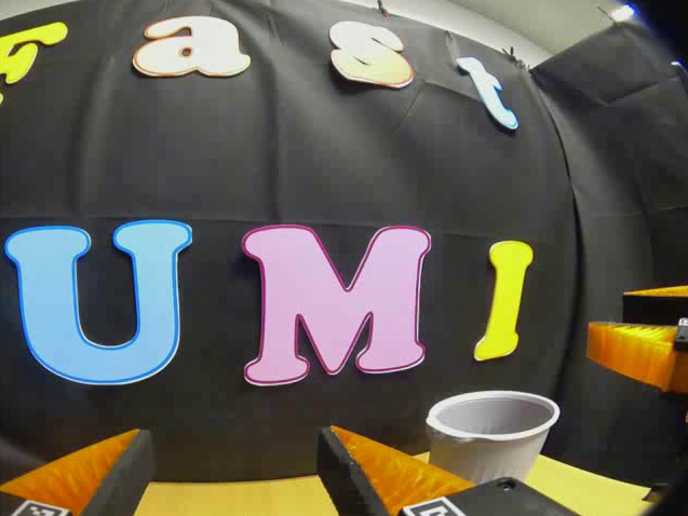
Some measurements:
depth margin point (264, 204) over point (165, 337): 7.1 centimeters
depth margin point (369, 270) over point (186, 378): 10.5 centimeters
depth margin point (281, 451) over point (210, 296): 7.3 centimeters
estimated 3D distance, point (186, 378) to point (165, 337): 8.2 centimeters
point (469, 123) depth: 69.6 centimeters
